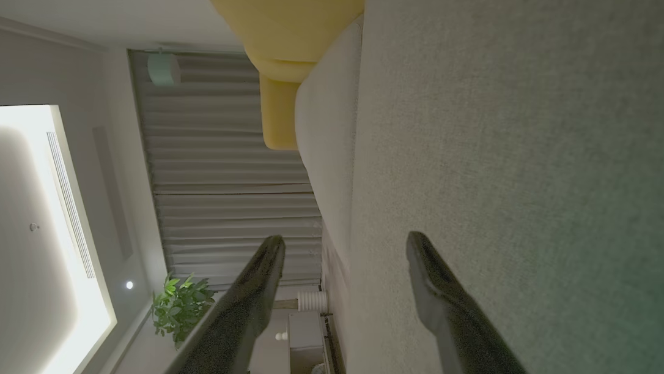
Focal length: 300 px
Input: 400 centimetres: is the point at column 92, row 16 farther than that from the camera?
Output: no
Input: 70 centimetres: is the point at column 376, row 144 farther than that from the camera?
Output: no
Input: 5 centimetres: is the point at column 629, row 196 farther than that from the camera?
Output: yes
Input: 9 centimetres: is the point at column 426, row 81 farther than that from the camera?
Output: yes
Input: 40 centimetres: is the point at column 425, row 8 farther than that from the camera?
Output: no
Input: 70 centimetres: is the point at column 367, row 369 farther than that from the camera?
Output: no
Input: Guess how far the point at column 23, row 37 is from the lens.
Output: about 234.0 centimetres
